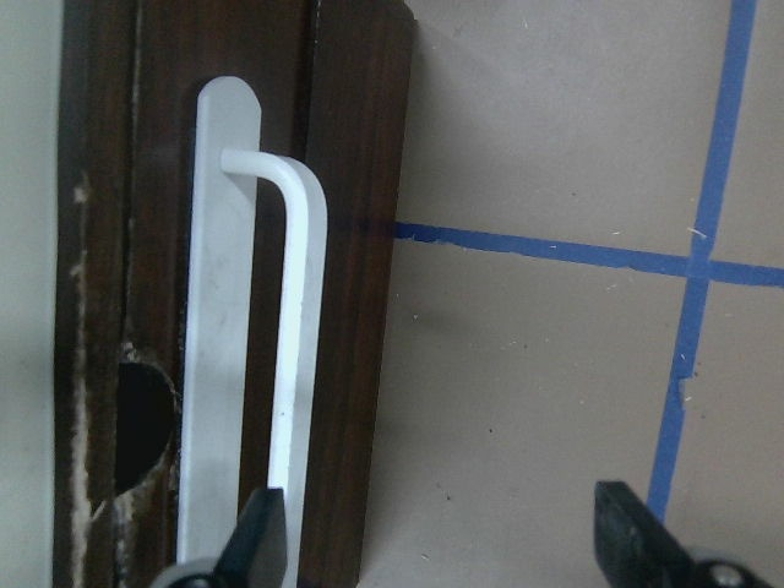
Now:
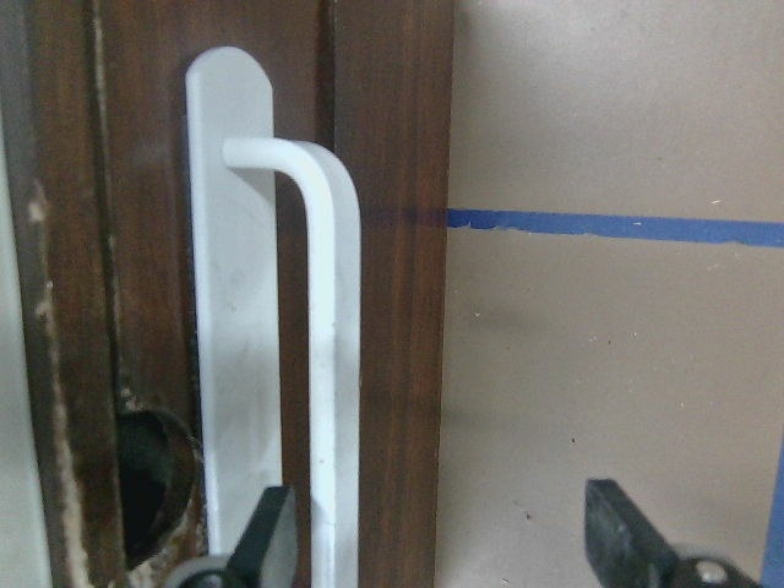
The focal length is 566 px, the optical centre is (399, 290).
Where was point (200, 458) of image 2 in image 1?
[178, 411]
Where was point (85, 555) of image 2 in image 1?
[86, 475]
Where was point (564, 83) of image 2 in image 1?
[500, 124]
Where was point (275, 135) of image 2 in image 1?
[260, 149]
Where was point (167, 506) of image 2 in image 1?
[150, 446]
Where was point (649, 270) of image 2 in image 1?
[561, 286]
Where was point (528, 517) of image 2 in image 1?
[448, 498]
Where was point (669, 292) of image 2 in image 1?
[576, 306]
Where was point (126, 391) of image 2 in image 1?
[129, 345]
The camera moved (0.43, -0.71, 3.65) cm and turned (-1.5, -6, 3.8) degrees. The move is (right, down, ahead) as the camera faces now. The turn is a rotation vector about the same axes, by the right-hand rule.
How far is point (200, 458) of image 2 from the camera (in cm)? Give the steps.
Match in image 1: (178, 411)
Lens distortion: small
Without the rotation = (178, 411) rotated by (1.5, 6, -3.8) degrees = (252, 404)
Disparity in y = 404 - 458 = -54 px
Pixels from centre = 404 - 290 = 114 px
Depth = (focal length * move down - pixels from centre * move ahead) / disparity = (566 * (-0.71) - 114 * 3.65) / (-54) = (-401.86 - 416.1) / (-54) = -817.96 / (-54) = 15.1 cm
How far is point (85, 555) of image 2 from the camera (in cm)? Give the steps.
Match in image 1: (86, 475)
Lens distortion: small
Without the rotation = (86, 475) rotated by (1.5, 6, -3.8) degrees = (173, 467)
Disparity in x = 173 - 85 = 88 px
Pixels from centre = 173 - 399 = -226 px
Depth = (focal length * move right - pixels from centre * move ahead) / disparity = (566 * 0.43 - (-226) * 3.65) / 88 = (243.38 - (-824.9)) / 88 = 1068.28 / 88 = 12.1 cm
